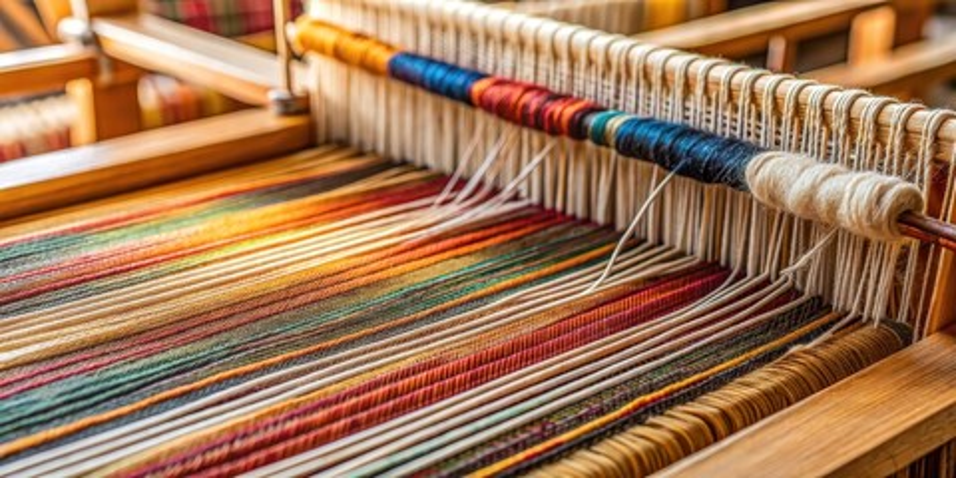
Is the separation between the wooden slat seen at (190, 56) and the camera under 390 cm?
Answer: Yes.
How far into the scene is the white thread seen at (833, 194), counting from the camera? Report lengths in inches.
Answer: 44.3 in.
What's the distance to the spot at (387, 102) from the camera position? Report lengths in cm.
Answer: 149.0 cm.
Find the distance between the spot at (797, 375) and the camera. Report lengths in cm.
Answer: 112.9 cm.
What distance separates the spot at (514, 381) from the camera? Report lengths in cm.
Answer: 112.6 cm.
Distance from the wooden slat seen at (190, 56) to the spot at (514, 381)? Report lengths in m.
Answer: 0.627 m.
